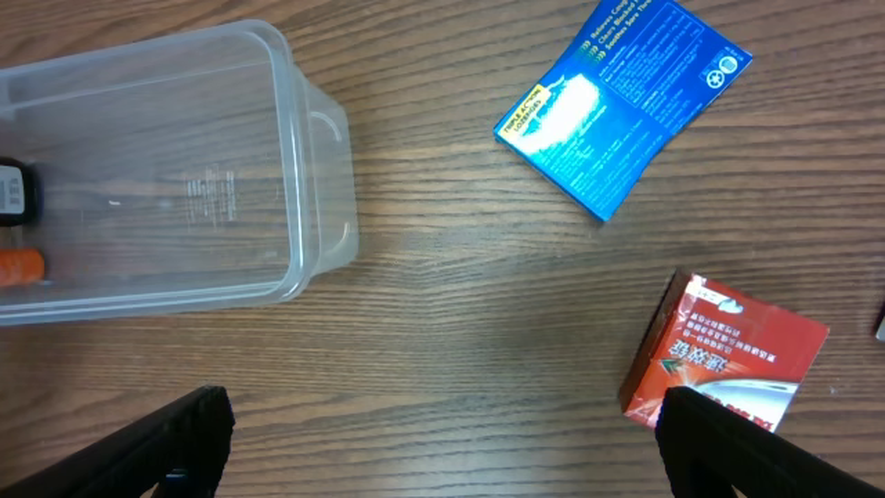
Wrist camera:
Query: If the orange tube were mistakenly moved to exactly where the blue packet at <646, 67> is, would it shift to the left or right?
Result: Right
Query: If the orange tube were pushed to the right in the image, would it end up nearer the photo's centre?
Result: Yes
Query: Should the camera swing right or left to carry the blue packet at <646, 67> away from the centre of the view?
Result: Left
